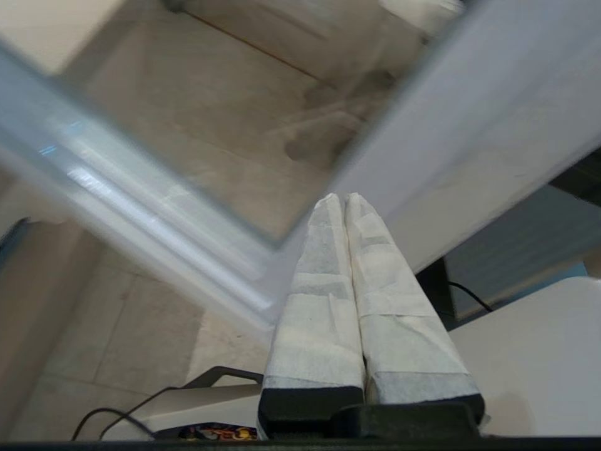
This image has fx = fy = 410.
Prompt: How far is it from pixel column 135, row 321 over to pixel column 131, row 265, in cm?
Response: My estimate is 18.0 cm.

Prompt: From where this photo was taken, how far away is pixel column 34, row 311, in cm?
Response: Its depth is about 72.6 cm.

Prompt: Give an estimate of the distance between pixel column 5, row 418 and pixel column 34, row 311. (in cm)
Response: Around 23.8 cm, point to point.

